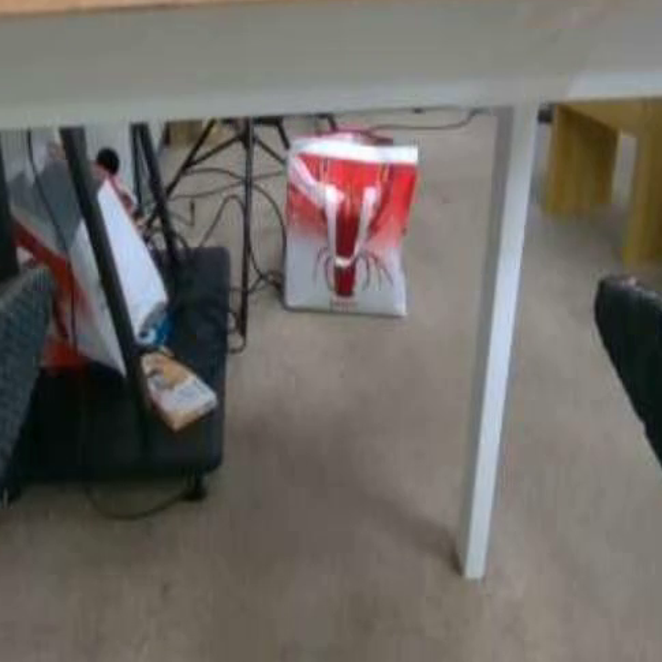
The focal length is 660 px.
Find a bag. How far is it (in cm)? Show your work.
Pixel: (351, 178)
Edges: (287, 217), (405, 226)
Apparent size = √((405 − 287)² + (226 − 217)²) = 118 px
Physical size ≈ 26.8 cm
Distance from the camera = focal length × physical size / apparent size = 660 × 26.8 / 118 = 149.9 cm
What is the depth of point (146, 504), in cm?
111.5
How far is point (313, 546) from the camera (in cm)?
103.8
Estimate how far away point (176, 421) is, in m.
1.140
